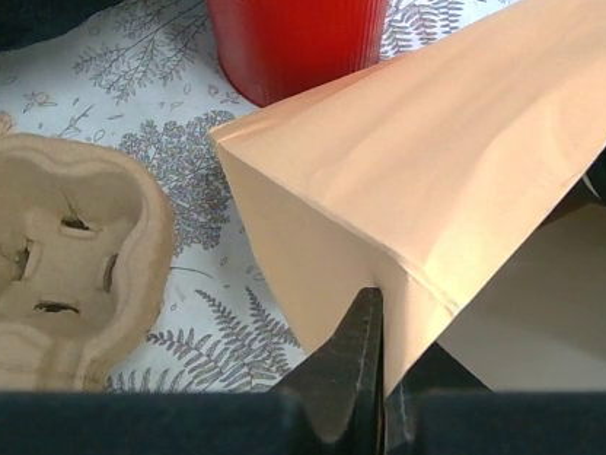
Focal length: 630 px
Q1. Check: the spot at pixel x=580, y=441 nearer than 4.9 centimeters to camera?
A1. yes

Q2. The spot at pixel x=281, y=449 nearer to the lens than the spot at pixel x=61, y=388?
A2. yes

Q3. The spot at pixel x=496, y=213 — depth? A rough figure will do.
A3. 12 centimeters

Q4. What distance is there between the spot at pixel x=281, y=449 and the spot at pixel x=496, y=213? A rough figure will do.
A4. 9 centimeters

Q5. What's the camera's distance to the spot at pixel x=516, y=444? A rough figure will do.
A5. 3 centimeters

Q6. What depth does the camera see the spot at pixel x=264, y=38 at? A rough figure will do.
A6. 33 centimeters

